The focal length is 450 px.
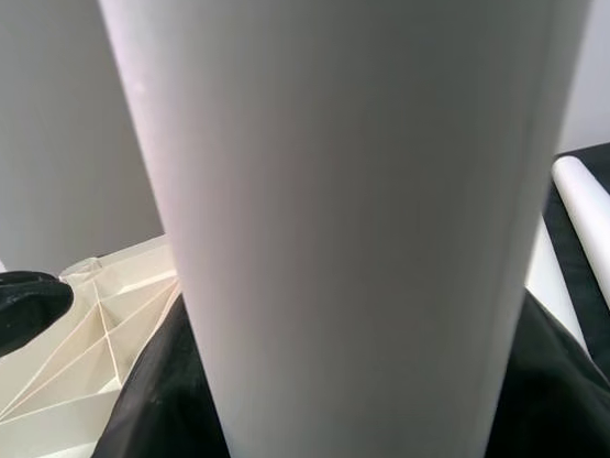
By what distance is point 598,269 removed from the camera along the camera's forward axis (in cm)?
33.1

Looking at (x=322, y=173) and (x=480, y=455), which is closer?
(x=322, y=173)

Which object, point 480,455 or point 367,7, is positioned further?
point 480,455

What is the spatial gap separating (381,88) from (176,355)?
47 mm

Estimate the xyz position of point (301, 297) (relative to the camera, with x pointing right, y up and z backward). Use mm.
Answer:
(0, -8, -50)

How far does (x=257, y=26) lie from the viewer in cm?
3.8

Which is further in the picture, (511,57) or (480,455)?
(480,455)

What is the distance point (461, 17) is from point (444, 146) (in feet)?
0.04

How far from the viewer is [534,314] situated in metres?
0.07

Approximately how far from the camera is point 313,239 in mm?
47

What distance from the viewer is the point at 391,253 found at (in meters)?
0.05

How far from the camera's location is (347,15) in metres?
0.04

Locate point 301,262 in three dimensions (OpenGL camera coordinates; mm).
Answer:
(0, -4, -48)

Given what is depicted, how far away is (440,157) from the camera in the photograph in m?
0.04

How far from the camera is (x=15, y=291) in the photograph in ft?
0.57

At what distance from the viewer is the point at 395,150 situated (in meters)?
0.04

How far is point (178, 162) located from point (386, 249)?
0.02 meters

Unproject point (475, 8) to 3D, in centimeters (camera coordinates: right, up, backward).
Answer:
(1.5, 1.9, -3.9)

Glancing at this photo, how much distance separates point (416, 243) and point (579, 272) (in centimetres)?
36.7

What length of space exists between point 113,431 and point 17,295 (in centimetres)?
14.4
